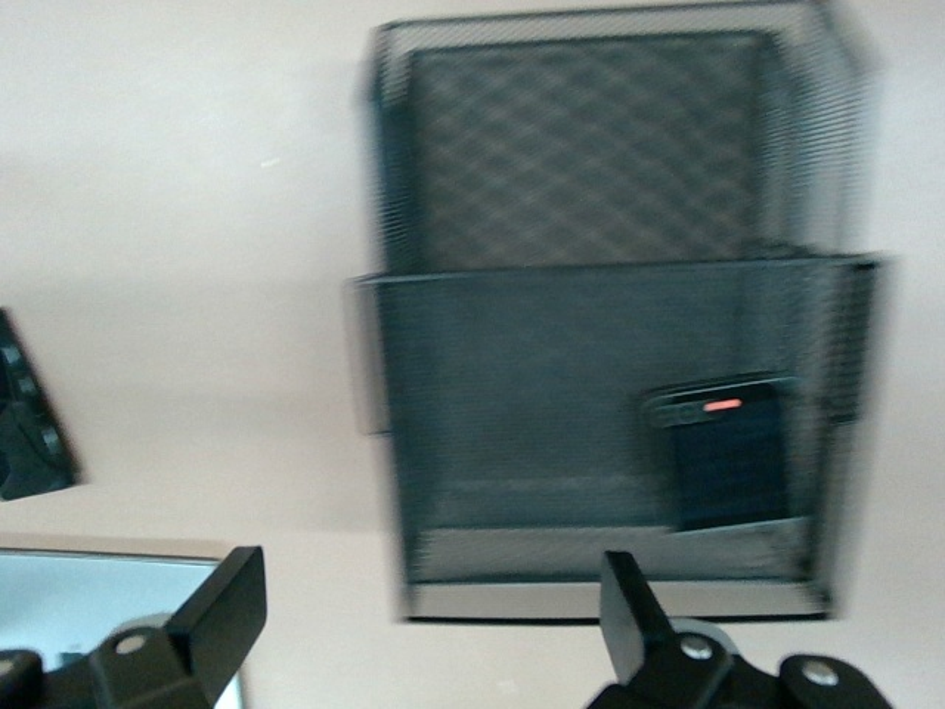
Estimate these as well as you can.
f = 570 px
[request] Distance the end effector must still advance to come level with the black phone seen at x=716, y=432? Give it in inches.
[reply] 5.3 in
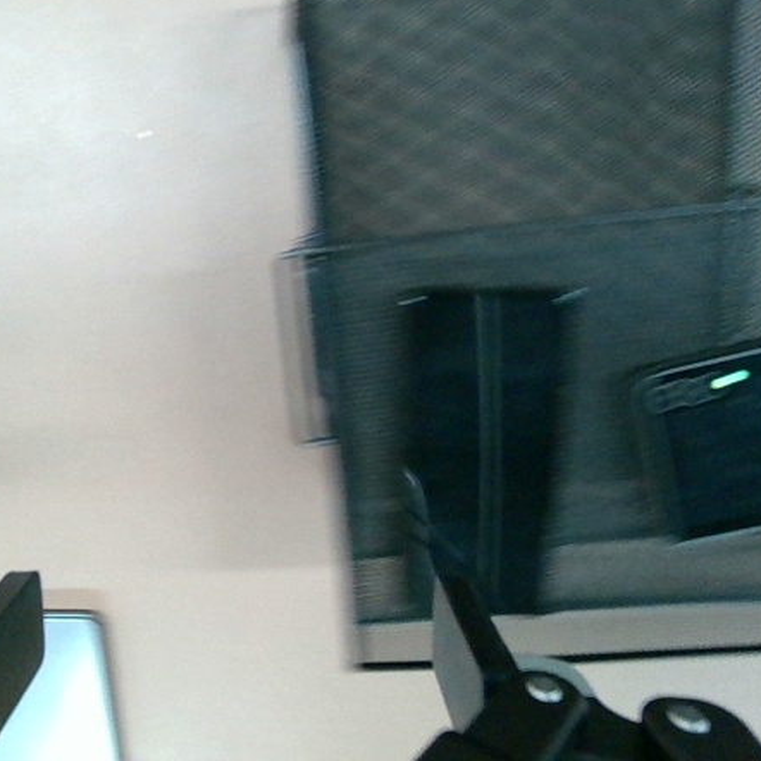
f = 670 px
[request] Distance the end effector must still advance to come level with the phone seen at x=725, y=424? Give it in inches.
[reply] 4.8 in
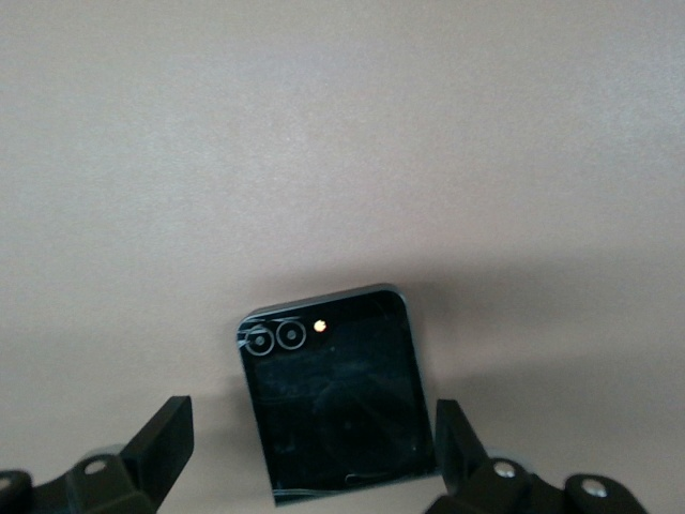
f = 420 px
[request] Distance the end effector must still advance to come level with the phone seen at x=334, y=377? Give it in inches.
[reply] 0.3 in
